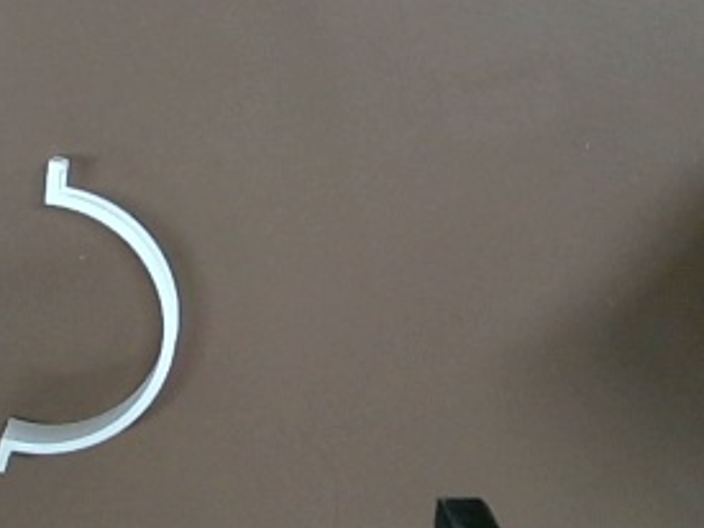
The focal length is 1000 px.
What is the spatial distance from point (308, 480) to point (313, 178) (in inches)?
7.45

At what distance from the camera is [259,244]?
23.34 inches

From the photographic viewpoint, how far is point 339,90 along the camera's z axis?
0.575 metres

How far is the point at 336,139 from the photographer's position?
22.92 inches

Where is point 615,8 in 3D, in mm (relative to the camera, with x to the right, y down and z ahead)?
(150, -147, 581)

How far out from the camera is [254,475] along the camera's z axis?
2.063 ft

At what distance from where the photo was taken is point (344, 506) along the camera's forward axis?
25.21 inches

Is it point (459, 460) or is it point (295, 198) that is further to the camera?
point (459, 460)

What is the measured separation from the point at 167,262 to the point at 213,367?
0.071 m

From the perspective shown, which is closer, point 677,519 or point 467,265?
point 467,265

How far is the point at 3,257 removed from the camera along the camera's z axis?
22.73 inches

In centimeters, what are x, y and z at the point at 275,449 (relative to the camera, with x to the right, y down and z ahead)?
(-4.9, 11.3, 62.6)

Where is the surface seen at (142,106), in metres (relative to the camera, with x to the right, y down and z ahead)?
(-0.123, -0.092, 0.564)

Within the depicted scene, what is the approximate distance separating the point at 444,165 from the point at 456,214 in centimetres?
3.0

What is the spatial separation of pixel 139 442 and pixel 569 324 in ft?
0.887

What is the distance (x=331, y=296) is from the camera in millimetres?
606

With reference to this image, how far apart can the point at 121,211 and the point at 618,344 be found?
308 mm

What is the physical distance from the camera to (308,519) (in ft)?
2.099

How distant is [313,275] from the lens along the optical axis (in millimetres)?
601

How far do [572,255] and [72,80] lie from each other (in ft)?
1.025

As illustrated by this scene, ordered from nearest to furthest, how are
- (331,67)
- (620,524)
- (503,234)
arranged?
1. (331,67)
2. (503,234)
3. (620,524)

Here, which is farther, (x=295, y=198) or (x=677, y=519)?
(x=677, y=519)

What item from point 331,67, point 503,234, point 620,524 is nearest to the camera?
point 331,67
